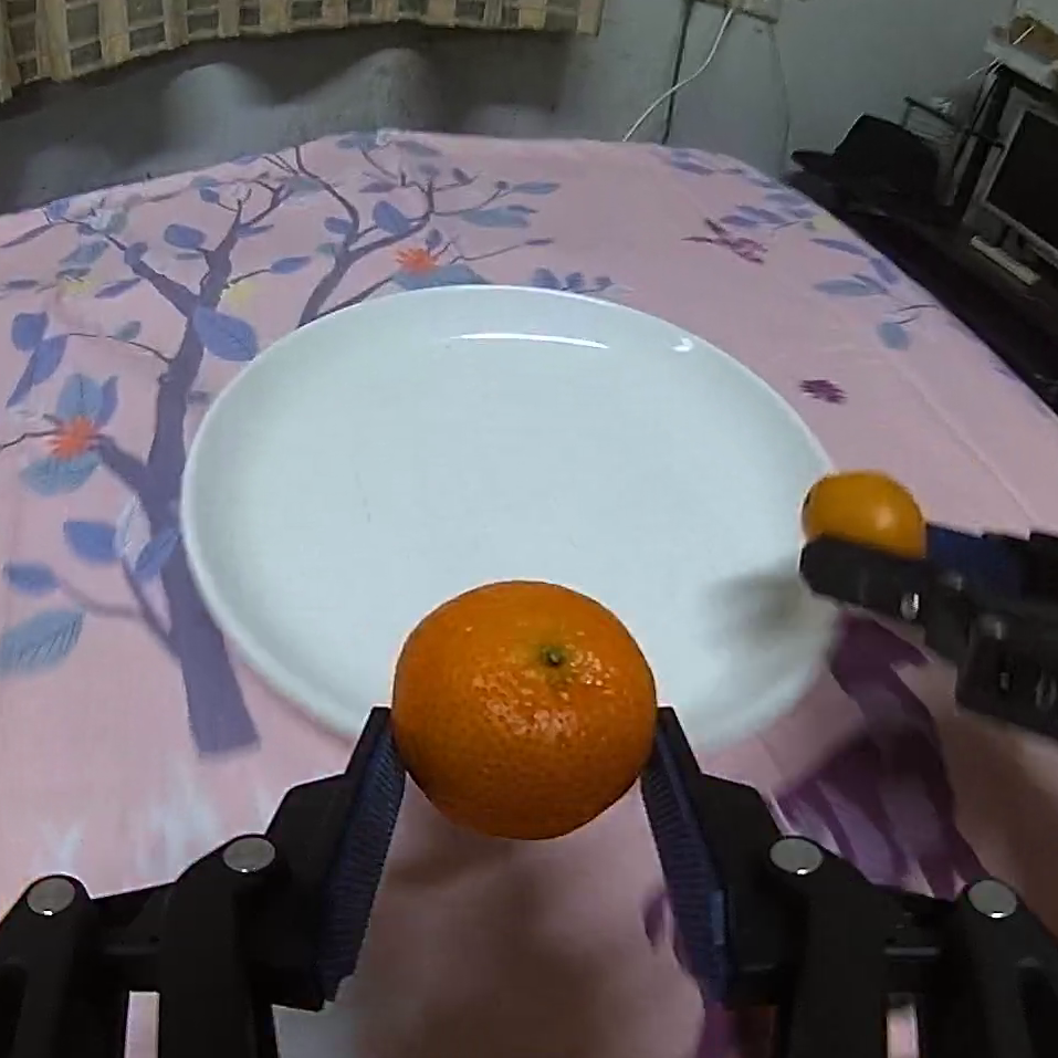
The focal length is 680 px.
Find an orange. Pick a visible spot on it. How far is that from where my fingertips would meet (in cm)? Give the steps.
Where the fingertips would meet: pixel (519, 737), depth: about 13.1 cm
Orange: pixel (526, 708), depth: about 10.1 cm
Ahead = object depth - fingertip depth = 10.1 - 13.1 = -3.0 cm
Right of the fingertips: about 0.1 cm
Down from the fingertips: about -1.3 cm
Distance = sqrt(ahead^2 + right^2 + down^2) = sqrt((-3.0)^2 + 0.1^2 + (-1.3)^2) = 3.3 cm
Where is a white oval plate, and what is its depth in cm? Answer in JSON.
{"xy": [416, 448], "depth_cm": 28.5}
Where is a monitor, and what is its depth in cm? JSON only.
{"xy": [1041, 174], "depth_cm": 93.8}
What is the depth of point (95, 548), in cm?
23.4
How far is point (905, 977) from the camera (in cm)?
5.7
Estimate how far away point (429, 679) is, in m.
0.107
